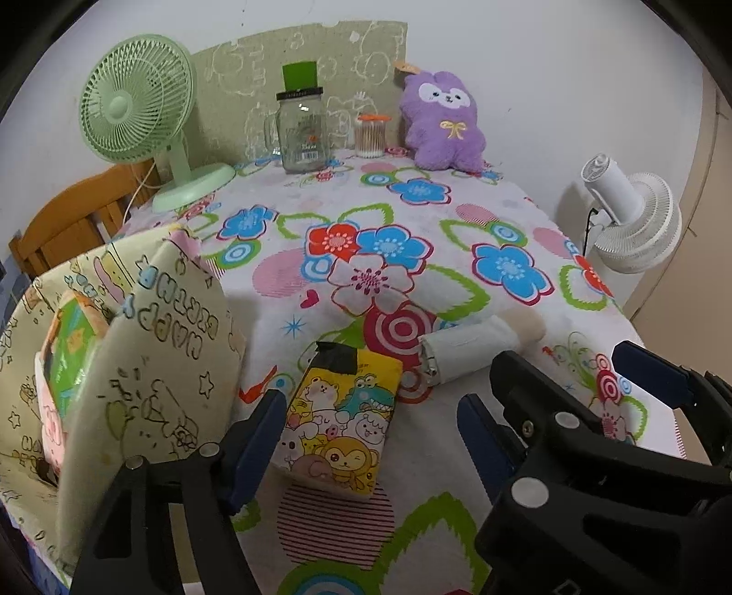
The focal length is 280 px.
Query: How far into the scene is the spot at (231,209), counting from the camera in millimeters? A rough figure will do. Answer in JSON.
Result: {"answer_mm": 321}
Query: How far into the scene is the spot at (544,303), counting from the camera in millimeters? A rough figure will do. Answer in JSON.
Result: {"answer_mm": 199}
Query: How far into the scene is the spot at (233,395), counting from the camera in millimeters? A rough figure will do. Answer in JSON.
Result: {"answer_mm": 145}
